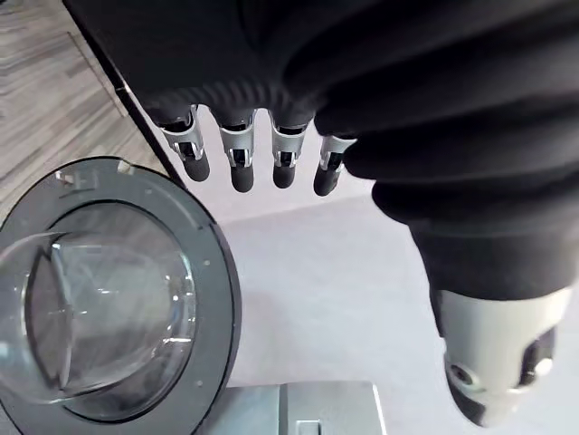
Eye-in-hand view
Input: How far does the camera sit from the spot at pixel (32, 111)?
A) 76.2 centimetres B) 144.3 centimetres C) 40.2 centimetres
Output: A
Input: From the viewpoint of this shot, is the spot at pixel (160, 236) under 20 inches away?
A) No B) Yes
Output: B
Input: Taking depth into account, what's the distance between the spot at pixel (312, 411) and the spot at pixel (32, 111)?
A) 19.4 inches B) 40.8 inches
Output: B
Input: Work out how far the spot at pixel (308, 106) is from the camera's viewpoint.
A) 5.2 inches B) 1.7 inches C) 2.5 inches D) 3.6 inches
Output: C
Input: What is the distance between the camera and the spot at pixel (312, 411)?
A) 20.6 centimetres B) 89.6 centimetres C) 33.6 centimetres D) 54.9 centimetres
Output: C
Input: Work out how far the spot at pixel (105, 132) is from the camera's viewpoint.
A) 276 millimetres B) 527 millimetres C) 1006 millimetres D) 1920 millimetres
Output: C
